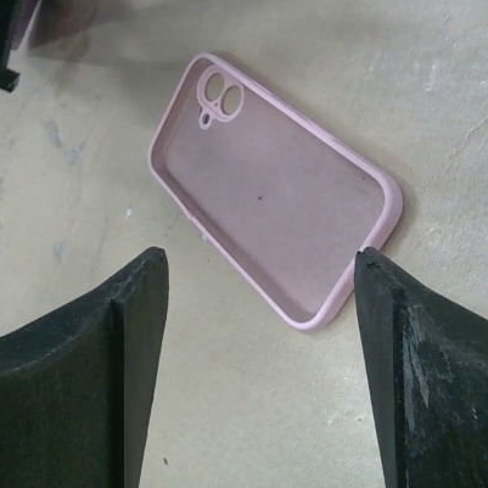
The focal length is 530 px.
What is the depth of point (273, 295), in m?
0.245
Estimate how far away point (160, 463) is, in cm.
28.1
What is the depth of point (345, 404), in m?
0.215
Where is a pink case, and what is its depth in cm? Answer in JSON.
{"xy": [290, 202], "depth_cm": 24.7}
